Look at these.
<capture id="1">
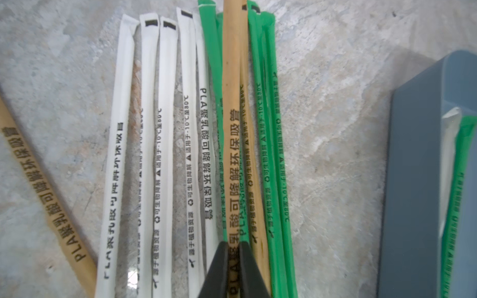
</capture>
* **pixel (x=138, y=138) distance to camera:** 12.4 cm
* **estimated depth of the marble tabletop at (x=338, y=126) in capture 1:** 15.5 cm
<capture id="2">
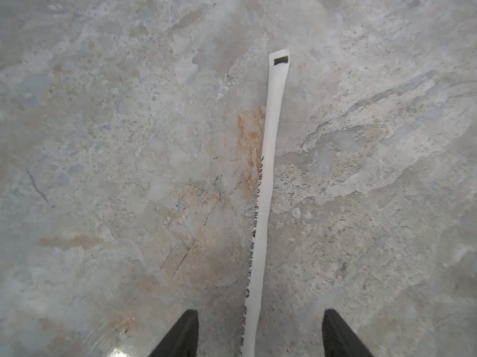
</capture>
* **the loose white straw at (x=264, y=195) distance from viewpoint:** 13.1 cm
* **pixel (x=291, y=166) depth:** 13.9 cm
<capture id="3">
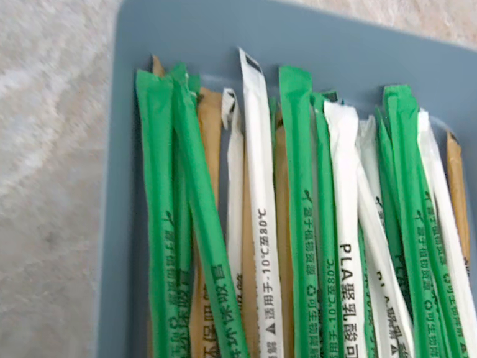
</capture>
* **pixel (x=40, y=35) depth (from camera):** 20.6 cm
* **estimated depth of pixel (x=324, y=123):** 19.1 cm
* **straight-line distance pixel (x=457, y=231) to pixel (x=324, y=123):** 8.6 cm
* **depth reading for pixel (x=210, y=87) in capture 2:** 15.2 cm
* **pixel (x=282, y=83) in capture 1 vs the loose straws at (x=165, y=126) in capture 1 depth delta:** 2.8 cm
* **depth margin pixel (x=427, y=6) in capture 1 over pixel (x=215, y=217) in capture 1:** 7.5 cm
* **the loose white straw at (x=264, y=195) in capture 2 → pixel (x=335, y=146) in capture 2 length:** 5.9 cm
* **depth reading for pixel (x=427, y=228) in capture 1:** 11.4 cm
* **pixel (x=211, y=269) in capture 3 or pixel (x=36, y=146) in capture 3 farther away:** pixel (x=36, y=146) in capture 3
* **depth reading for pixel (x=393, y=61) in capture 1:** 17.7 cm
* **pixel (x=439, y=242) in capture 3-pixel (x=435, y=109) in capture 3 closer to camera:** pixel (x=439, y=242) in capture 3
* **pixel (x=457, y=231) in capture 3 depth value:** 19.8 cm
